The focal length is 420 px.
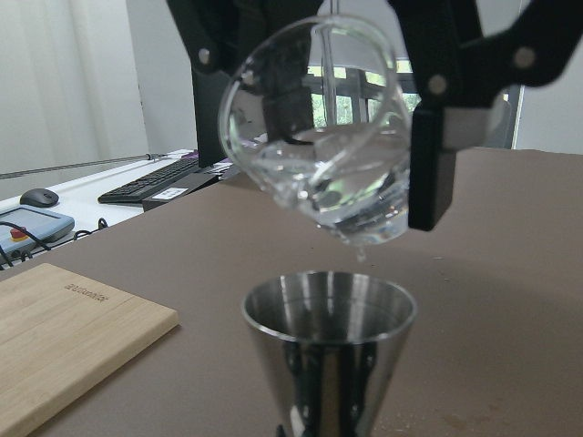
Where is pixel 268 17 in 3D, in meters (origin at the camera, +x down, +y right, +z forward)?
(-0.064, -0.007, 0.133)

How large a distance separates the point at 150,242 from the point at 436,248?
0.423m

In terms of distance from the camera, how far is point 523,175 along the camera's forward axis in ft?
2.981

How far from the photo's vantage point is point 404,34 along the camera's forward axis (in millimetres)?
116

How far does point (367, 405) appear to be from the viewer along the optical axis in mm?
112

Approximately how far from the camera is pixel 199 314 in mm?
464

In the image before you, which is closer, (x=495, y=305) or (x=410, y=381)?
(x=410, y=381)

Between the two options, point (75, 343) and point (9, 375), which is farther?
point (75, 343)

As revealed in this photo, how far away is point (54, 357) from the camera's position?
14.84 inches

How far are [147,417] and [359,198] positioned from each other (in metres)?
0.285

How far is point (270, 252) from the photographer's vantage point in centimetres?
60.0

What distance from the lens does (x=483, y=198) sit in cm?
78.2

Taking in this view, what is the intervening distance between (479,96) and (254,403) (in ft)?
0.992

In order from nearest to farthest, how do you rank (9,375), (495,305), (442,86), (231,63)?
(442,86), (231,63), (9,375), (495,305)

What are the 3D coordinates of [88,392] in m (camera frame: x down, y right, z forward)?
(0.146, -0.173, 0.359)

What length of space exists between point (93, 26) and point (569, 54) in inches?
101.41

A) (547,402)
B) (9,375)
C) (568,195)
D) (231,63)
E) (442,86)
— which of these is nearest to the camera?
(442,86)

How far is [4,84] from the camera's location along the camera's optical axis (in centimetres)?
227.2

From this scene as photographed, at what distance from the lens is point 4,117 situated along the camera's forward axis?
7.546 ft

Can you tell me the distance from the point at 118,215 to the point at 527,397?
946 mm

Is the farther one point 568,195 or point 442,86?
point 568,195

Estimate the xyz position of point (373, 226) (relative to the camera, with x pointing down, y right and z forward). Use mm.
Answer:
(2, 30, 156)

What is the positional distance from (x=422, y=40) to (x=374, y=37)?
13mm
